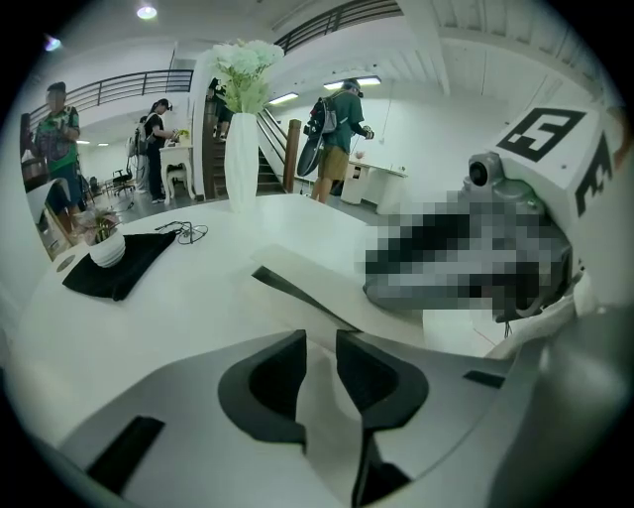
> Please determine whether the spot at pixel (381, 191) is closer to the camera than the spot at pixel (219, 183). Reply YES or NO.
NO.
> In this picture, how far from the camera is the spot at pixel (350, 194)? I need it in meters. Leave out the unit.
2.59
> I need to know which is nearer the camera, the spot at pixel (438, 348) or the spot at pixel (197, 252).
spot at pixel (438, 348)
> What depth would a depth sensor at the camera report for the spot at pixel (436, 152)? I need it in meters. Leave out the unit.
1.70
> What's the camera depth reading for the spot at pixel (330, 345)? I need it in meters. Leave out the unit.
0.13
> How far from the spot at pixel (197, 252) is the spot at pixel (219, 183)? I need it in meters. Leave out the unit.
2.38
